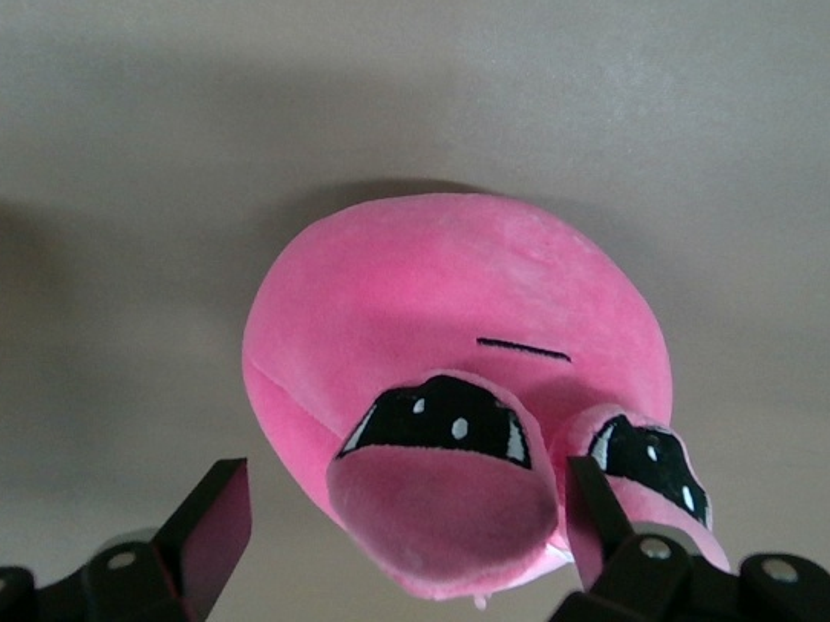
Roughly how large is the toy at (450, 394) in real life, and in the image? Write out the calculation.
Physical size ~ 16.0 cm
Edge pixels: (257, 417), (668, 370)
Apparent size = sqrt((668 - 257)**2 + (417 - 370)**2) = 414 px
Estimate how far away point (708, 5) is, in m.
0.28
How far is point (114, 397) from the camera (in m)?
0.34
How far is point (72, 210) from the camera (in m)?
0.31
